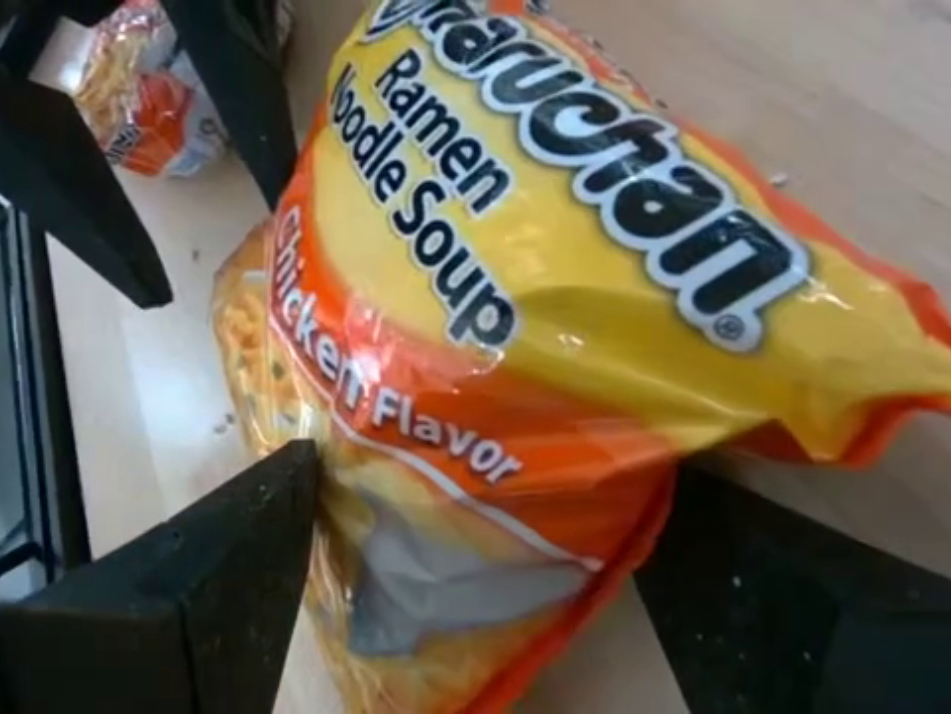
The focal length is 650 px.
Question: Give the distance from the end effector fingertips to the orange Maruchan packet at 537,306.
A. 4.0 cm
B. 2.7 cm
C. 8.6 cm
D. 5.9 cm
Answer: A. 4.0 cm

